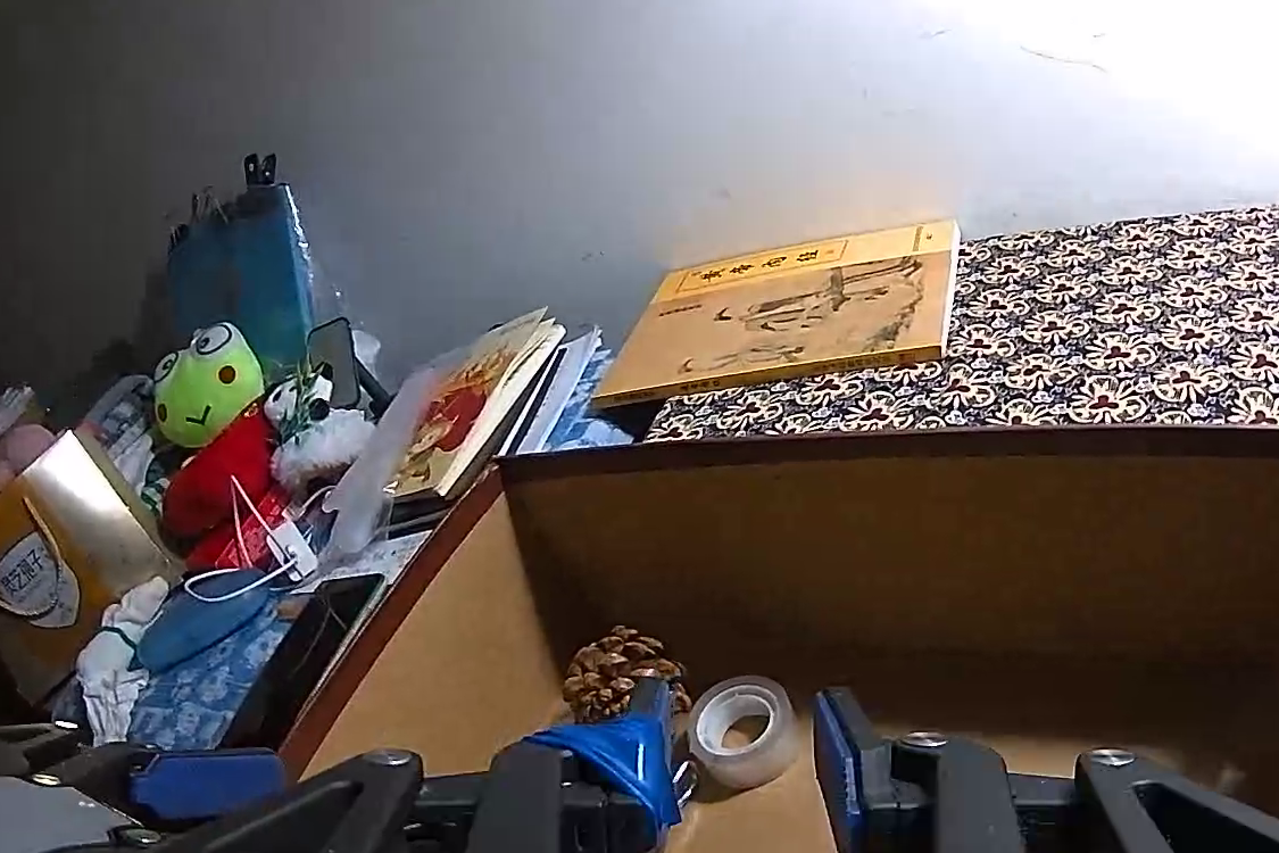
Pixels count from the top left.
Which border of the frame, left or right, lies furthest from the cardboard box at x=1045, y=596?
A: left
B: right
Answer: A
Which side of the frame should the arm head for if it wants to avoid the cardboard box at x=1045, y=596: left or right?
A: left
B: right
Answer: A
